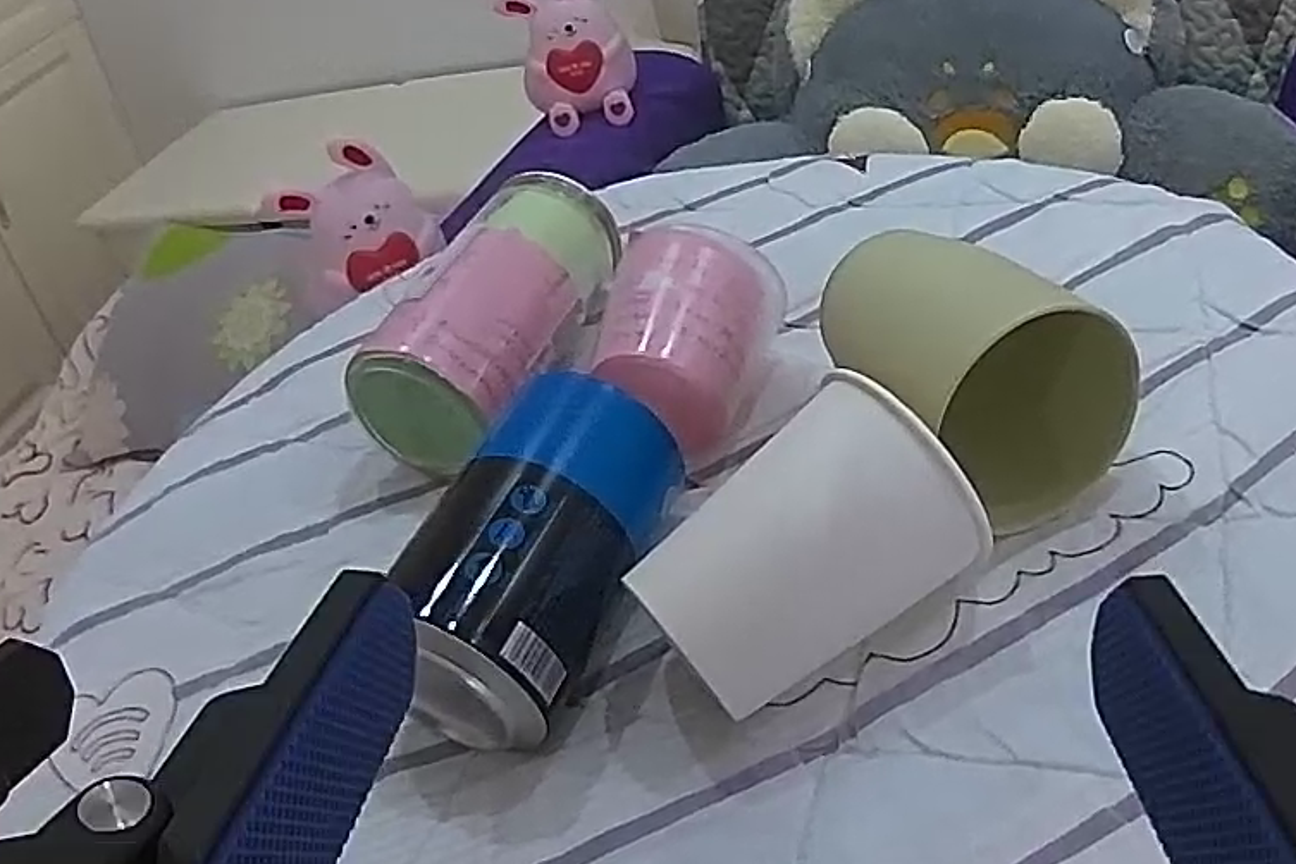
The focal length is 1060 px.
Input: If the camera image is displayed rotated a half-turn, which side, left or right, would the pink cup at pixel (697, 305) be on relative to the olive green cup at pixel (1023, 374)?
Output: right
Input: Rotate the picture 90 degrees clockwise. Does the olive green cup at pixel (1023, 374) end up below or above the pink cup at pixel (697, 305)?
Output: below
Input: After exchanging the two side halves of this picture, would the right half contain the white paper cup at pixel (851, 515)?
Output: no
